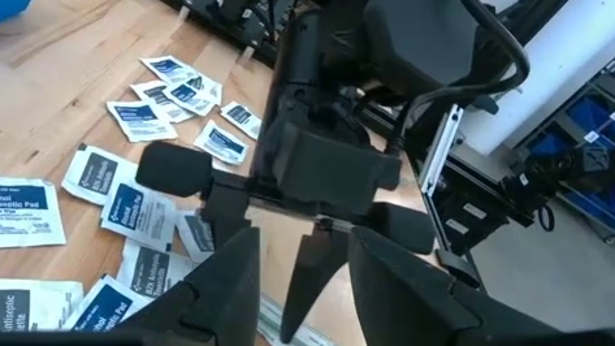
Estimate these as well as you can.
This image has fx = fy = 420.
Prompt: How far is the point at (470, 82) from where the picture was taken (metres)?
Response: Maybe 0.653 m.

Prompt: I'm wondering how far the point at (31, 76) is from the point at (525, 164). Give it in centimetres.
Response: It comes to 78.1 cm.

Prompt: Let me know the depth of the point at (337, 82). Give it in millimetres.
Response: 234 mm or so.

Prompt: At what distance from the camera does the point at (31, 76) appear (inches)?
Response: Around 12.5 in.

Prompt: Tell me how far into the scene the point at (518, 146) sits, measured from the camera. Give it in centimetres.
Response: I'd say 449.0 cm.

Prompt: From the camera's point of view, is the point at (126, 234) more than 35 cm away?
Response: no

